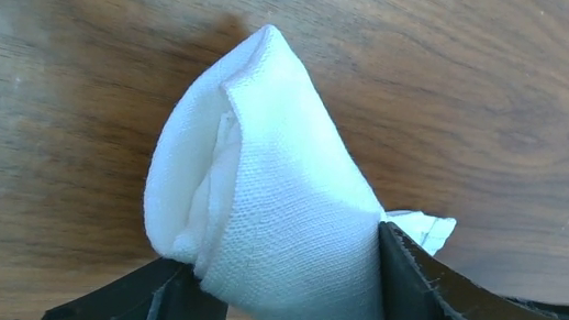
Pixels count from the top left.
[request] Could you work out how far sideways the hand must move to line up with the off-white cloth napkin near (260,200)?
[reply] Left 0.8 centimetres.
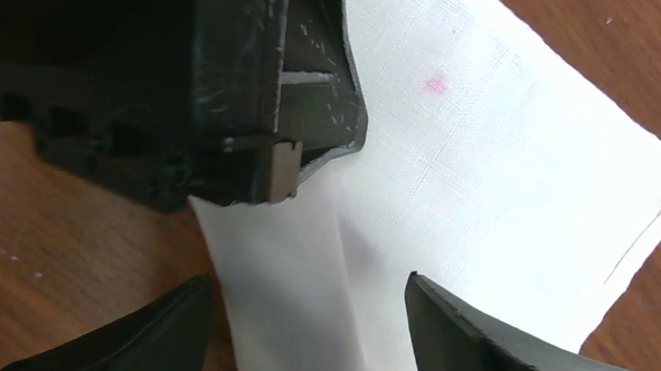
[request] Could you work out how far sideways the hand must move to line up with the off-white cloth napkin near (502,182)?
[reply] Right 7.9 centimetres.
